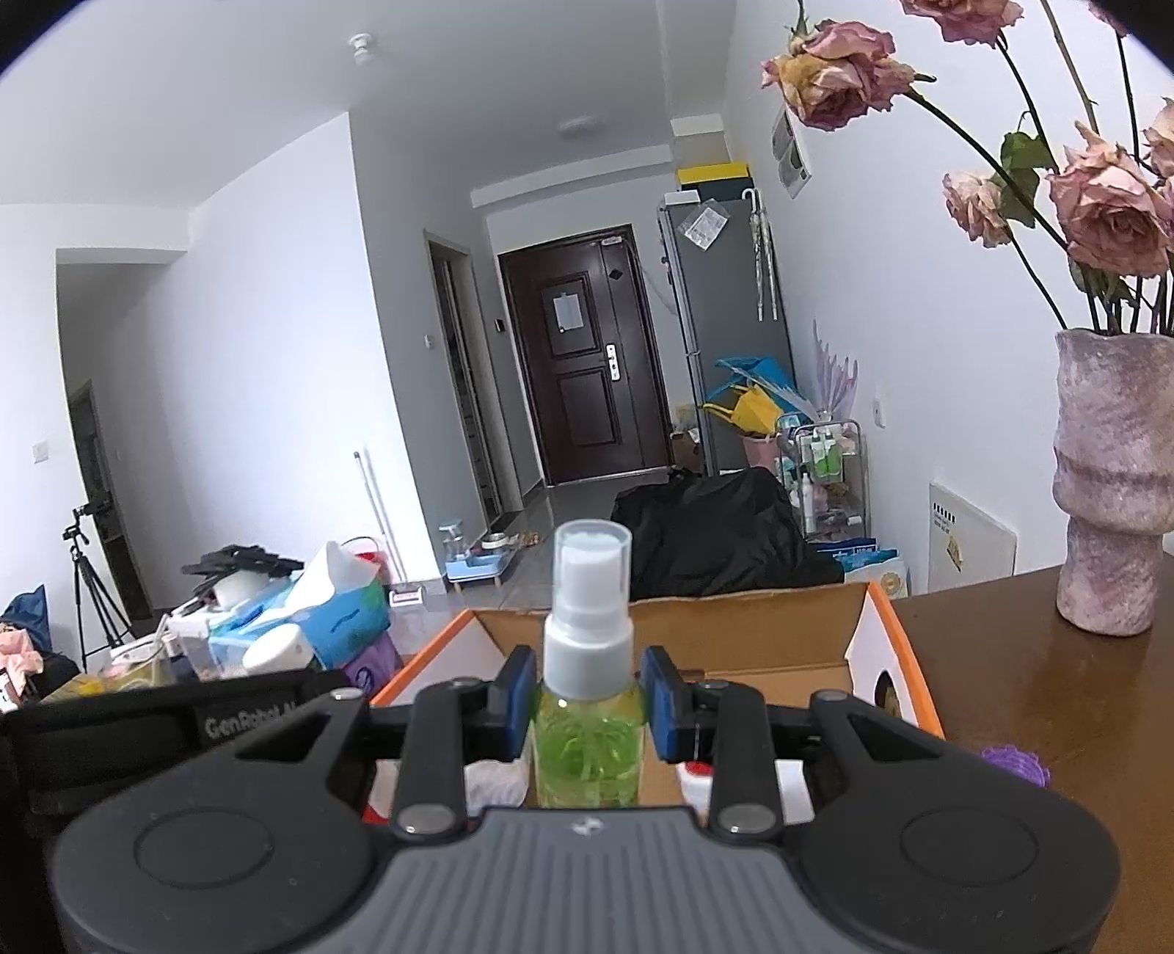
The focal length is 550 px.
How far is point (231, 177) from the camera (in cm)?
219.9
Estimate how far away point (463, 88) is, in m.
2.228
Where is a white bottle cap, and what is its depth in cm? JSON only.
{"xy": [588, 624], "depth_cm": 11.4}
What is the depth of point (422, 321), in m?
2.939
